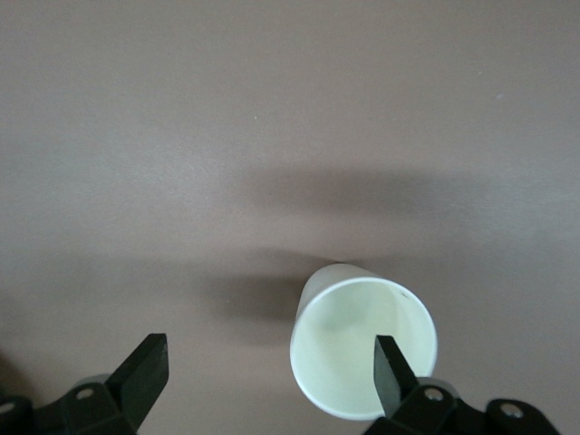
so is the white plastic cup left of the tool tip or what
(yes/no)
No
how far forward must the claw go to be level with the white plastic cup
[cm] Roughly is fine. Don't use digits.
Ten centimetres
